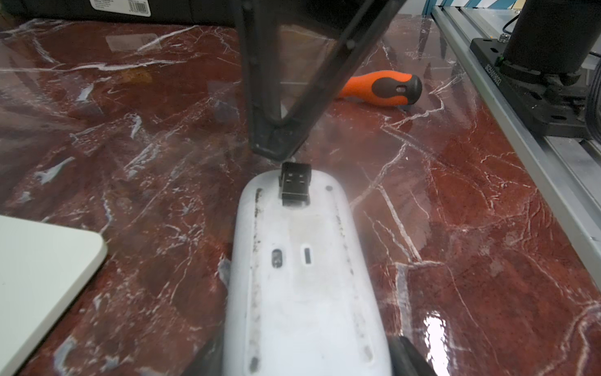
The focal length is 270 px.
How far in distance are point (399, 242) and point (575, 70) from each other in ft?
0.82

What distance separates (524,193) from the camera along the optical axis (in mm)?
166

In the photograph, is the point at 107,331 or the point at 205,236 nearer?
the point at 107,331

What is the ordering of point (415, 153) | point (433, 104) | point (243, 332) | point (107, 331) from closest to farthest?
point (243, 332) → point (107, 331) → point (415, 153) → point (433, 104)

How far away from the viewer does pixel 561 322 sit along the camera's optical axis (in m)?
0.11

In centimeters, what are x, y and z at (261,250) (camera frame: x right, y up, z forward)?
(-1.5, -2.3, 10.5)

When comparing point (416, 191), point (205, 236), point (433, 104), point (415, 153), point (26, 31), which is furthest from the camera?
point (26, 31)

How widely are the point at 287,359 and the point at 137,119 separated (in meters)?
0.22

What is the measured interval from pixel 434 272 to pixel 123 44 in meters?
0.42

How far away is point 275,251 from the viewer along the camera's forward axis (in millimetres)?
105

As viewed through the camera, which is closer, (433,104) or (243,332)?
(243,332)

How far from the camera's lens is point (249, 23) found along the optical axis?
92 millimetres

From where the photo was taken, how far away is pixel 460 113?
0.23 metres

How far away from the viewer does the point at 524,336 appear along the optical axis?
0.354 ft

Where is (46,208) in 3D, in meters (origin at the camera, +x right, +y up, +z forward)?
(-0.144, -0.011, 0.158)

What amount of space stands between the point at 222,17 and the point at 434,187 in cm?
38.2

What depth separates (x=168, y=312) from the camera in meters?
0.12

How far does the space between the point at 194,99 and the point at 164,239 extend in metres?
0.15

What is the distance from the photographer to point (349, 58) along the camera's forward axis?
0.306 ft

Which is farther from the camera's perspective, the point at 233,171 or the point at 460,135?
the point at 460,135

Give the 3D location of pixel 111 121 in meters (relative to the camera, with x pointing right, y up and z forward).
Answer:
(-0.152, 0.050, 0.225)

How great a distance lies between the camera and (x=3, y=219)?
14.0cm

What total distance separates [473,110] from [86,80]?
0.37 meters
